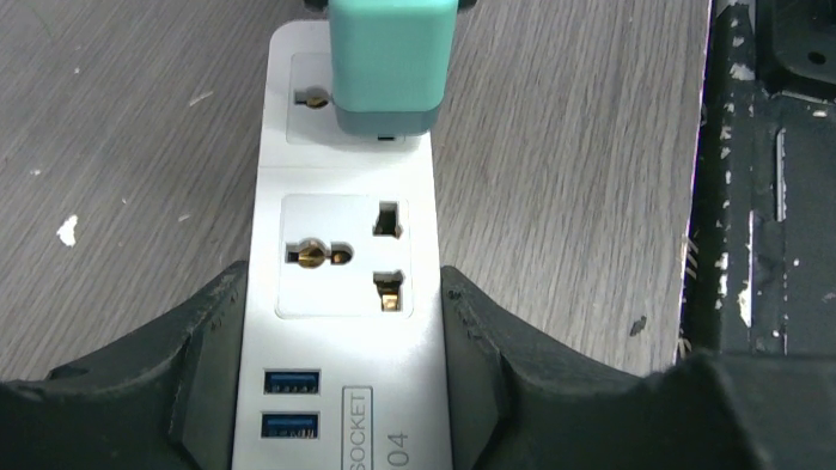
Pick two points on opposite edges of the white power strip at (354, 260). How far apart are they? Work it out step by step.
Real size ≈ 4.7 cm
Edge pixels: (250, 260), (438, 260)
Size in the image = 438 - 250 = 188 px
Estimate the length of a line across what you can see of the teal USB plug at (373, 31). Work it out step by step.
Real size ≈ 2.5 cm
Edge pixels: (330, 31), (453, 31)
Size in the image = 453 - 330 = 123 px
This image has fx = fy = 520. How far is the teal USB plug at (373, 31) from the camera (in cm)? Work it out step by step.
Depth = focal length × real size / size in the image = 520 × 2.5 / 123 = 10.6 cm
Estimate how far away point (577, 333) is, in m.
0.15
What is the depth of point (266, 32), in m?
0.20
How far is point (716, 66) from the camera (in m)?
0.20
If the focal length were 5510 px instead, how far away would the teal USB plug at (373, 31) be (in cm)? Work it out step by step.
Depth = focal length × real size / size in the image = 5510 × 2.5 / 123 = 112.0 cm
